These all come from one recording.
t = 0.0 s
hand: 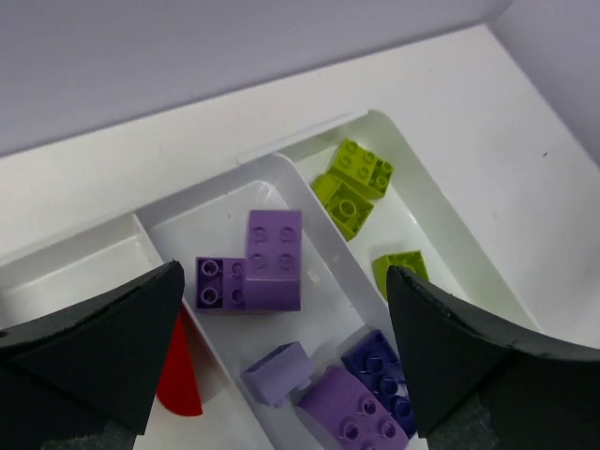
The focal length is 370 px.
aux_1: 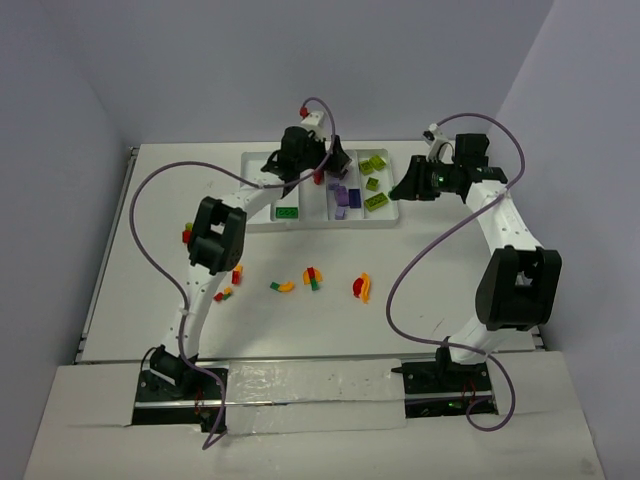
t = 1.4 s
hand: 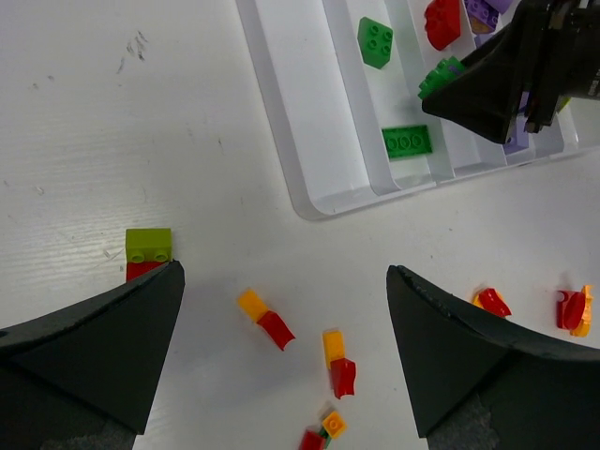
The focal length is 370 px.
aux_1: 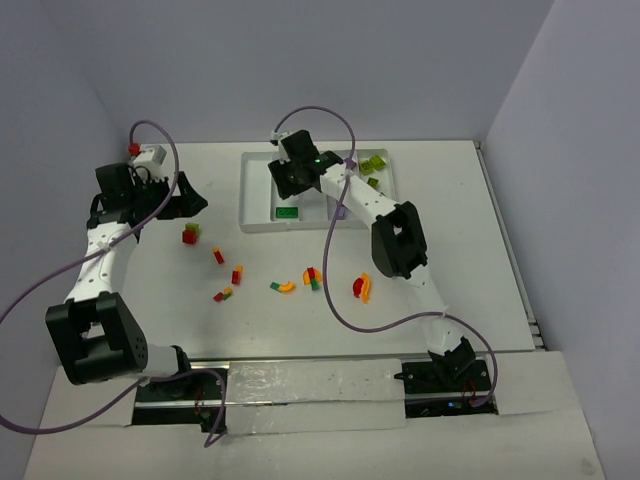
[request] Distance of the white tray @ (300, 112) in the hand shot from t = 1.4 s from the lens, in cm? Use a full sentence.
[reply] The camera sees the white tray @ (300, 112) in the hand shot from t = 1.4 s at a depth of 35.5 cm.
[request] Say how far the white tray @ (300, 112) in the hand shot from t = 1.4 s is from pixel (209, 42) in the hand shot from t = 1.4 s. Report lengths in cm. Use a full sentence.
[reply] The vector from the white tray @ (300, 112) in the hand shot from t = 1.4 s to pixel (209, 42) in the hand shot from t = 1.4 s has a length of 10.3 cm.
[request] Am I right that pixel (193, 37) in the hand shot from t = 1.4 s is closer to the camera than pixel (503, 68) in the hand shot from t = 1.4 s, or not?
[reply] Nope
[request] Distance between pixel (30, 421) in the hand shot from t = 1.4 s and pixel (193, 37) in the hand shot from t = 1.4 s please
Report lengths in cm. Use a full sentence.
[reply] The Euclidean distance from pixel (30, 421) in the hand shot from t = 1.4 s to pixel (193, 37) in the hand shot from t = 1.4 s measures 33.4 cm.
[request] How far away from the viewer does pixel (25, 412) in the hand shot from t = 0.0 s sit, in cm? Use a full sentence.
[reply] The depth at pixel (25, 412) in the hand shot from t = 0.0 s is 6.4 cm.
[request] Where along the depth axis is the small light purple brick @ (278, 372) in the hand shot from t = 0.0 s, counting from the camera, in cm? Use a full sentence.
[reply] In camera coordinates, the small light purple brick @ (278, 372) in the hand shot from t = 0.0 s has a depth of 19.5 cm.
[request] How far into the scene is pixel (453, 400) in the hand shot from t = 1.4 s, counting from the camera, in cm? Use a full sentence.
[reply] The range from the camera to pixel (453, 400) in the hand shot from t = 1.4 s is 9.0 cm.
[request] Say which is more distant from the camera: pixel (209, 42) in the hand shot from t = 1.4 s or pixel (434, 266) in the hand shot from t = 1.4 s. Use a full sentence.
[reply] Of pixel (209, 42) in the hand shot from t = 1.4 s and pixel (434, 266) in the hand shot from t = 1.4 s, the one with the larger depth is pixel (434, 266) in the hand shot from t = 1.4 s.
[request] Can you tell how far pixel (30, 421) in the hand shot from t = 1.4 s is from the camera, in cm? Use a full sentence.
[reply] From where the picture was taken, pixel (30, 421) in the hand shot from t = 1.4 s is about 6.6 cm away.
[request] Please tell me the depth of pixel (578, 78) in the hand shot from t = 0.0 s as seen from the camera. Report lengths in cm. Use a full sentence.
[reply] Relative to the camera, pixel (578, 78) in the hand shot from t = 0.0 s sits at a depth of 45.7 cm.
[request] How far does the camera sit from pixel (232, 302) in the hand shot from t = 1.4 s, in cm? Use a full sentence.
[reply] Judging by eye, pixel (232, 302) in the hand shot from t = 1.4 s is 31.5 cm from the camera.
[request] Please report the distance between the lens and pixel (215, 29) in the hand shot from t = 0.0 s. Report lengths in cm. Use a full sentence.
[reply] Measured from the camera, pixel (215, 29) in the hand shot from t = 0.0 s is 23.0 cm away.
